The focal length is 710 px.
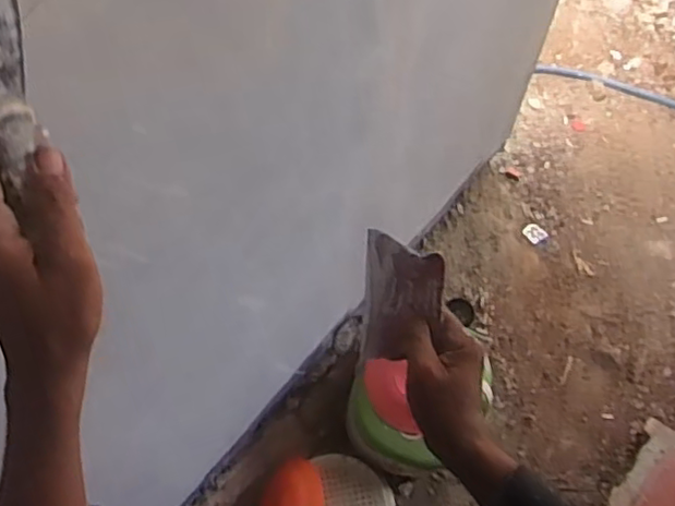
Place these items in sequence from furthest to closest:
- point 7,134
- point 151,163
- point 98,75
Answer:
point 151,163 > point 98,75 > point 7,134

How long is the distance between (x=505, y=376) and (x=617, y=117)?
2.450ft

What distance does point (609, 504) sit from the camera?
1.534 metres

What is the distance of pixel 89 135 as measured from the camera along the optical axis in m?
0.497

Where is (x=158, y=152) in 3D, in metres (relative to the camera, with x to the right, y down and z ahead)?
(-0.144, -0.081, 0.570)

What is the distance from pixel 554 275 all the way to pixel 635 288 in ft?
0.629

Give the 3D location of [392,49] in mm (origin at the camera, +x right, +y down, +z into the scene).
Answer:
(64, -240, 833)

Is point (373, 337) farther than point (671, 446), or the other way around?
point (671, 446)

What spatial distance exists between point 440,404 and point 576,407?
1145 millimetres

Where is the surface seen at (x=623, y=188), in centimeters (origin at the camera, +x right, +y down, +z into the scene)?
(71.3, -16.2, 176.4)

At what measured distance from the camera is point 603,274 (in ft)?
5.528

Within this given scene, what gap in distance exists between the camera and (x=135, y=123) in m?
0.524

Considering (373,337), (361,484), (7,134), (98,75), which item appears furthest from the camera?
(361,484)

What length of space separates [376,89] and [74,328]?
0.563 meters

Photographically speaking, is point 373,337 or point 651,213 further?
point 651,213

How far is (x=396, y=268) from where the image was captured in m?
0.636

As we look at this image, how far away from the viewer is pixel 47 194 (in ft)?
1.311

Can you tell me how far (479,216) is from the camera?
170.2cm

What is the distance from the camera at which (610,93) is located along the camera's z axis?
1838 mm

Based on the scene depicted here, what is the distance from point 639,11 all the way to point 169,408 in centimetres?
165.4

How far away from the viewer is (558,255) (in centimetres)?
168.8

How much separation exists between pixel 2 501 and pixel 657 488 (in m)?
1.424

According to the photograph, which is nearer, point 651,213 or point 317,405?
point 317,405
